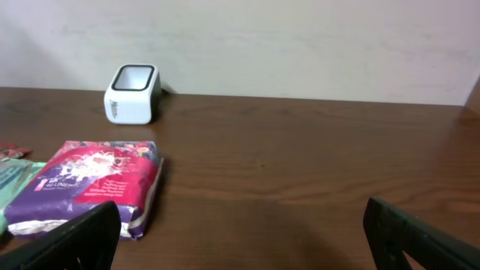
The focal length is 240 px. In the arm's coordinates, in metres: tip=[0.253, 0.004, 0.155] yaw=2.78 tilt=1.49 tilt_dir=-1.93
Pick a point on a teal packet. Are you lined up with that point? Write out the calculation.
Teal packet: at (19, 169)
Where the gripper would land, going straight down: below the image
Offset right in the image ~ -0.278 m
Offset up in the image ~ 0.175 m
Image right, in the arm's axes = (cos(yaw), sin(yaw)) = (cos(2.78), sin(2.78)) = (-0.935, 0.354)
Image up, in the arm's axes = (-sin(yaw), cos(yaw)) = (-0.354, -0.935)
Move = offset right * image right + offset up * image up = -0.278 * (-0.935, 0.354) + 0.175 * (-0.354, -0.935) = (0.198, -0.262) m
New position = tip + move = (0.253, 0.004) + (0.198, -0.262) = (0.451, -0.258) m
Length of the move = sqrt(0.198**2 + (-0.262)**2) = 0.328 m
Lined up (within 0.02 m)? 0.328 >= 0.02, so no
